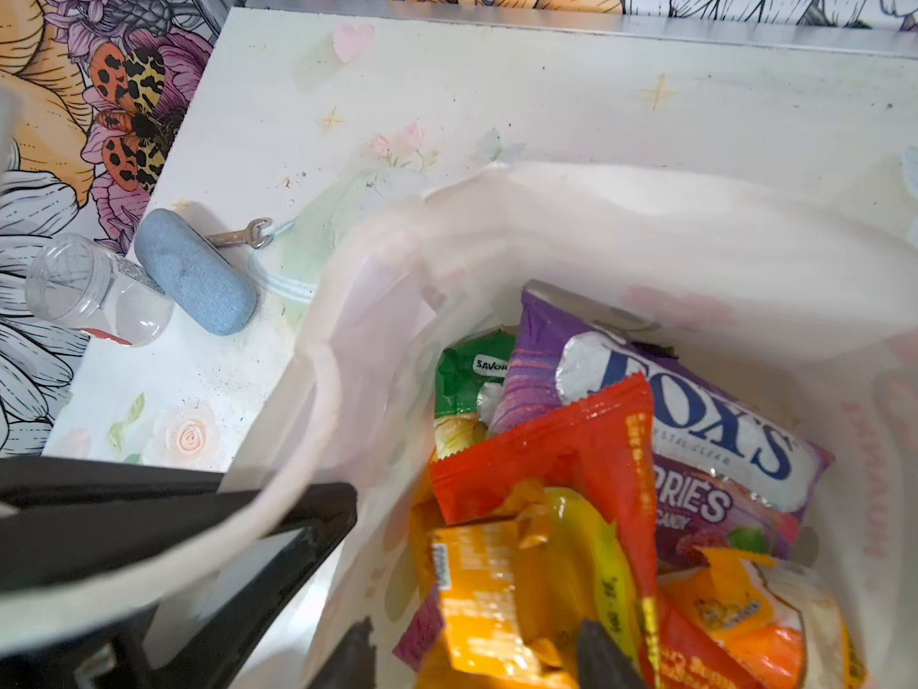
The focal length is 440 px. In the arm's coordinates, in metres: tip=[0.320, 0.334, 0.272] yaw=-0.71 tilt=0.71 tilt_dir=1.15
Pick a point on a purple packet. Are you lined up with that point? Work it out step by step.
Purple packet: at (679, 418)
Going straight down, the gripper lands at: (495, 611)
Offset right in the image ≈ 0.059 m
Offset up in the image ≈ 0.053 m
Image right, in the arm's axes = (cos(yaw), sin(yaw)) = (cos(-0.71), sin(-0.71)) = (0.758, -0.652)
Image up, in the arm's axes = (-sin(yaw), cos(yaw)) = (0.652, 0.758)
Move = offset right · image right + offset up · image up = 0.059 · (0.758, -0.652) + 0.053 · (0.652, 0.758) = (0.079, 0.002) m
Target = tip + move = (0.320, 0.334) + (0.079, 0.002) = (0.399, 0.336) m
Distance to move = √(0.079² + 0.002²) = 0.079 m
Lined up (within 0.02 m)? 0.079 ≥ 0.02, so no
